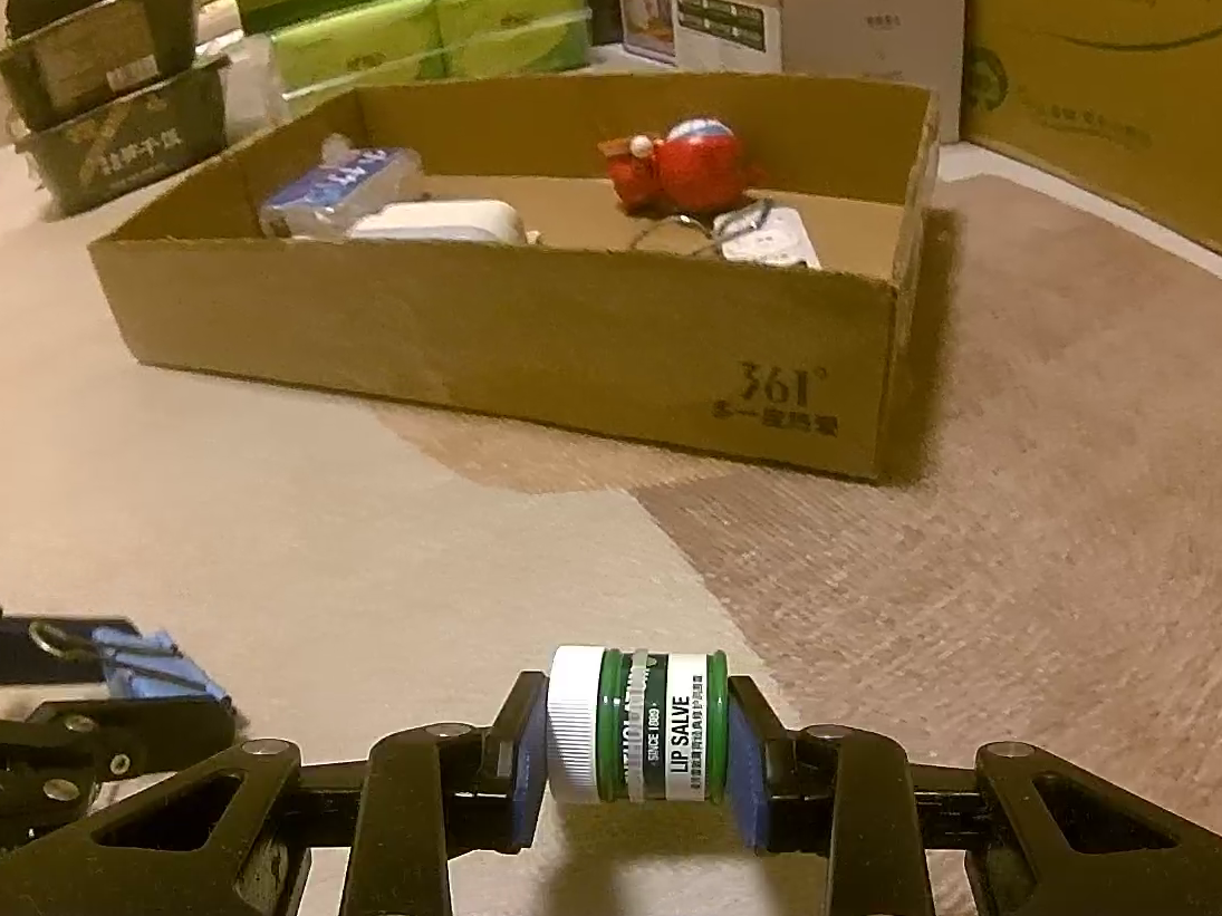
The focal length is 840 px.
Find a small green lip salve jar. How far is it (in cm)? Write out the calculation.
Position in the image: (640, 723)
Edge pixels: (637, 651), (637, 800)
Span in the image = 800 - 651 = 149 px
Physical span ≈ 2.5 cm
Depth = focal length · physical span / span in the image = 840 · 2.5 / 149 = 14.1 cm
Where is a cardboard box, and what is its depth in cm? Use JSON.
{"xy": [658, 345], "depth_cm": 23.3}
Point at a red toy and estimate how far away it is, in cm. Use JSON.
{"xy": [702, 173], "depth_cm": 35.8}
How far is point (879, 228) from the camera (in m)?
0.363
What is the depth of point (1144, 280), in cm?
32.1
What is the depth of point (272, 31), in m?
0.548
